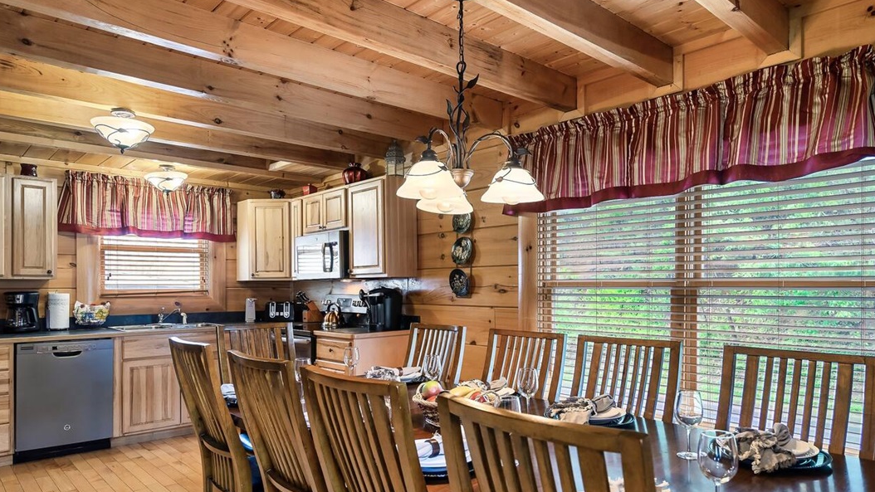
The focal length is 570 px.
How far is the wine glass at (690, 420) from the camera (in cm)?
171.6
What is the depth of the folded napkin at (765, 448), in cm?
159.2
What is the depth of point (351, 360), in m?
2.514
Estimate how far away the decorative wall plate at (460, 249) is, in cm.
400.8
